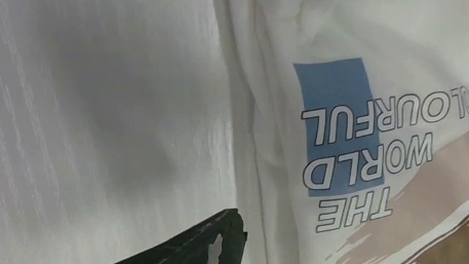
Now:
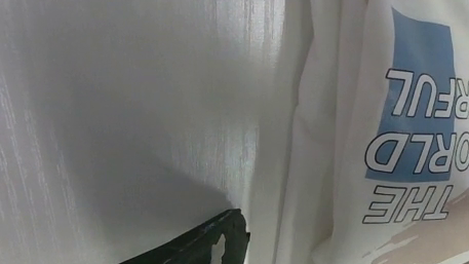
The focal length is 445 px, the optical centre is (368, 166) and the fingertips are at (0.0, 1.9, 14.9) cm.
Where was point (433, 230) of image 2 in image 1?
[383, 226]
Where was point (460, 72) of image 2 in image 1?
[378, 93]
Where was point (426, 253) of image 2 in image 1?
[383, 245]
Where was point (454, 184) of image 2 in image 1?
[390, 185]
